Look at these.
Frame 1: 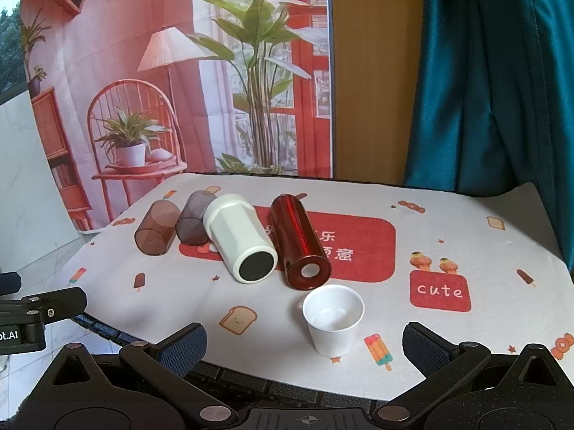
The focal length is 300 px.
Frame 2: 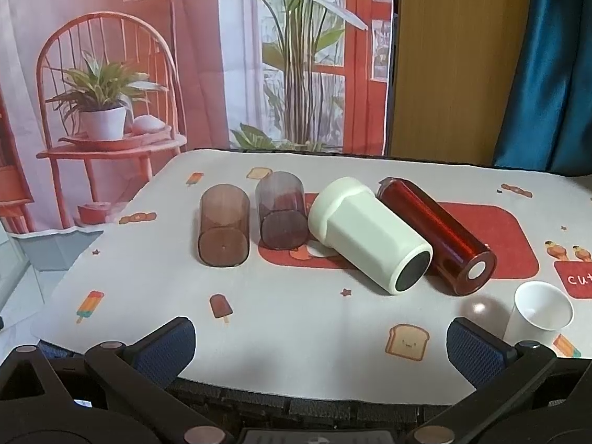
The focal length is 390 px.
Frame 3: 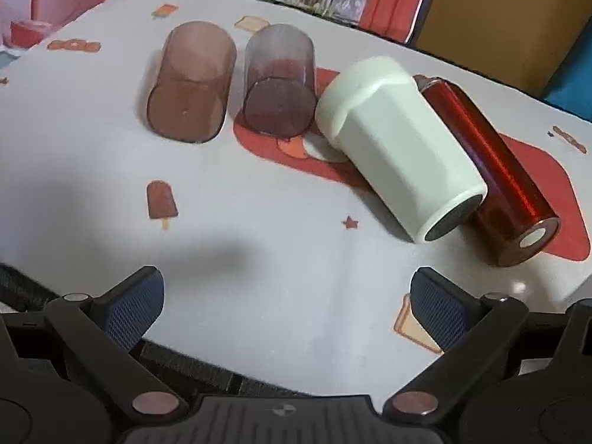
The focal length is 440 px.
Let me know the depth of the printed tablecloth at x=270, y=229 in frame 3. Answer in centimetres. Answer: 31 centimetres
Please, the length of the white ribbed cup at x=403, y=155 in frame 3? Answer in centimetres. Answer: 15 centimetres
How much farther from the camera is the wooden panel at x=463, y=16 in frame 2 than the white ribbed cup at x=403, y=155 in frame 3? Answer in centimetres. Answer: 35 centimetres
